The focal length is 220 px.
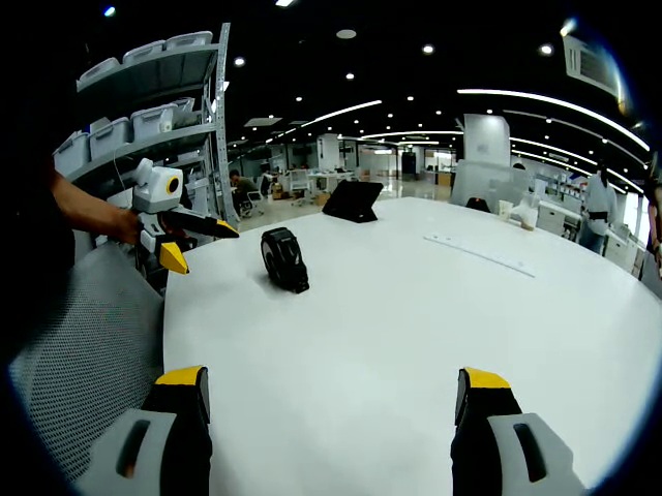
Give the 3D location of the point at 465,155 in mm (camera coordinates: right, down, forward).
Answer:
(3130, -2552, 4077)

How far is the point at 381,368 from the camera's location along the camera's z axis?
0.641 feet

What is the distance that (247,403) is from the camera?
16.0 centimetres

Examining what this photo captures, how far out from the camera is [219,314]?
0.285 metres

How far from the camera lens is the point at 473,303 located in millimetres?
270

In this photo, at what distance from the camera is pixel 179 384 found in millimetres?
74

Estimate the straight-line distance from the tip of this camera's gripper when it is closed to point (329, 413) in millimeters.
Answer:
73

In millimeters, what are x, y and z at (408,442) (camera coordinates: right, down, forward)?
(57, 141, 121)

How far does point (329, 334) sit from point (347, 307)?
0.055 meters

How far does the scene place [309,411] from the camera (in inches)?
6.14

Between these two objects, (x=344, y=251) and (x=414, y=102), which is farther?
(x=414, y=102)

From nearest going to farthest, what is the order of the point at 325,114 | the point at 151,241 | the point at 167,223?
the point at 151,241 → the point at 167,223 → the point at 325,114

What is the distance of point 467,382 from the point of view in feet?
0.260

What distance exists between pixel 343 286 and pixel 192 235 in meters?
0.267

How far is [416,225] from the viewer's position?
0.603 m

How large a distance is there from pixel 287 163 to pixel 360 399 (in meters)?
6.040

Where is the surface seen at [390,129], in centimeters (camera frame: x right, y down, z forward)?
(152.1, -361.8, 503.3)

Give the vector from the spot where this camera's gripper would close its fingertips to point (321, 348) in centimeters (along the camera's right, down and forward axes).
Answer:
(-1.9, 3.2, 10.0)

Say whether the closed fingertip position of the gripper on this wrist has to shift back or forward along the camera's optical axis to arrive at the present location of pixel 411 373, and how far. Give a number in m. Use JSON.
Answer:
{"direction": "forward", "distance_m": 0.060}

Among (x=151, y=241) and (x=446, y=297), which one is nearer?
(x=151, y=241)

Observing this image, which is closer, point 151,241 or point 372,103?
point 151,241

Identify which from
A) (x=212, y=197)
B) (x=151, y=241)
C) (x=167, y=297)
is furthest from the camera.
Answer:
(x=212, y=197)

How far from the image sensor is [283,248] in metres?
0.321

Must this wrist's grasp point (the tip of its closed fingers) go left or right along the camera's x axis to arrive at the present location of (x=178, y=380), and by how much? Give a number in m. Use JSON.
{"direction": "left", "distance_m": 0.081}

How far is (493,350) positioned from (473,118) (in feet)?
19.167

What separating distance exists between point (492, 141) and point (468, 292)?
548.0 cm

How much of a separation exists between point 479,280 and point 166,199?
518 mm
